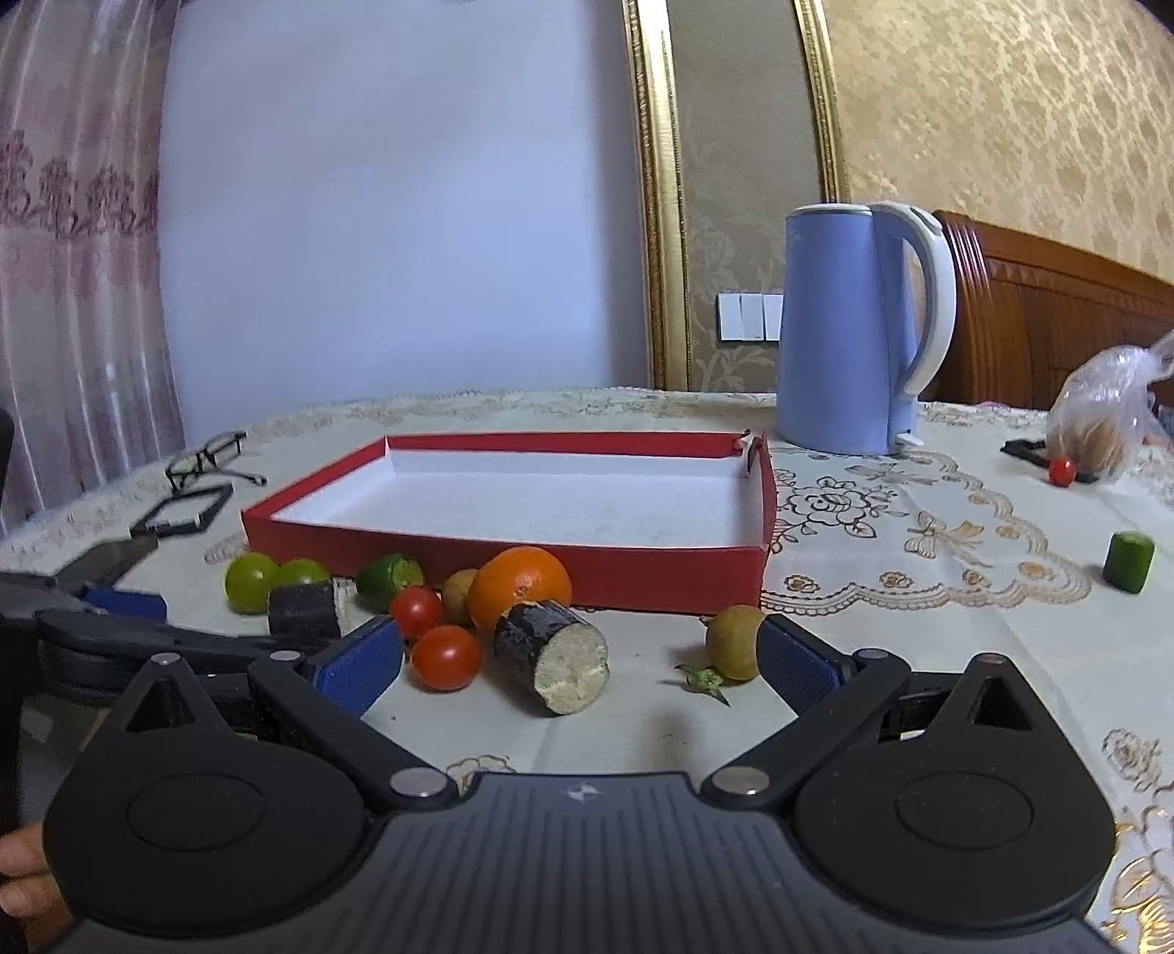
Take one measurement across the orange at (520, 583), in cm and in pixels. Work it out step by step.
True span: about 4.3 cm
Edge pixels: (466, 603), (564, 567)
Span in the image = sqrt((564 - 466)^2 + (603 - 567)^2) = 104 px
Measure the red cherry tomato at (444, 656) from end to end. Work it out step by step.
True span: about 2.5 cm
Edge pixels: (431, 630), (460, 689)
Span in the image = sqrt((460 - 431)^2 + (689 - 630)^2) = 66 px
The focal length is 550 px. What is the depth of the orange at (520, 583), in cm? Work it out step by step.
Depth = focal length * true span / span in the image = 550 * 4.3 / 104 = 22.7 cm
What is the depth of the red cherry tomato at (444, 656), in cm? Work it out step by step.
Depth = focal length * true span / span in the image = 550 * 2.5 / 66 = 20.8 cm
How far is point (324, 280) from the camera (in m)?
1.062
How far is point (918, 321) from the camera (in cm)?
43.9
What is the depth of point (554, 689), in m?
0.182
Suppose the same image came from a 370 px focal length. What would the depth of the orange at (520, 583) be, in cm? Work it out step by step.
Depth = focal length * true span / span in the image = 370 * 4.3 / 104 = 15.3 cm
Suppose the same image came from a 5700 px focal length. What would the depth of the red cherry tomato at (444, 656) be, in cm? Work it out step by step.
Depth = focal length * true span / span in the image = 5700 * 2.5 / 66 = 215.9 cm
